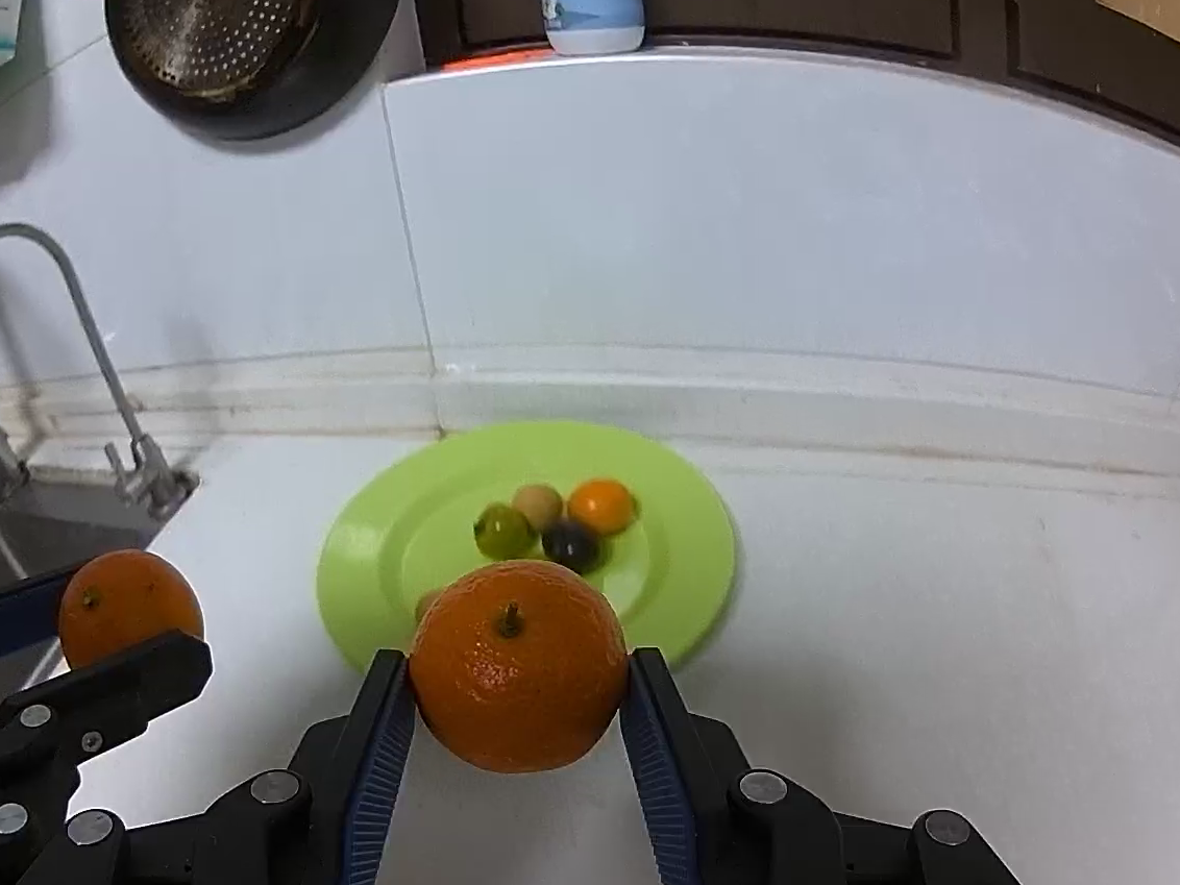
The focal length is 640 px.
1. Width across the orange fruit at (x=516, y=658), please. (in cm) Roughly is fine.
Around 4 cm, I'd say.
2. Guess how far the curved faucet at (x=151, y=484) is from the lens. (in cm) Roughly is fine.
Maybe 44 cm.
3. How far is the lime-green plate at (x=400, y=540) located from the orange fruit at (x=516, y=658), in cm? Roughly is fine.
Somewhere around 27 cm.
